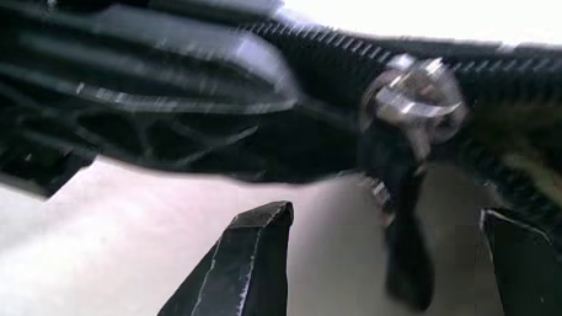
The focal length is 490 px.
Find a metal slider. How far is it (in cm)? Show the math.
Pixel: (415, 95)
Endpoints: (375, 79), (460, 127)
Apparent span = sqrt((460 - 375)^2 + (127 - 79)^2) = 98 px
Physical span ≈ 1.6 cm
Depth = focal length * physical span / apparent span = 490 * 1.6 / 98 = 8.0 cm
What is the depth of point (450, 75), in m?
0.077
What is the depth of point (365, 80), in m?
0.083
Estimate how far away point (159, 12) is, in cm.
9.2
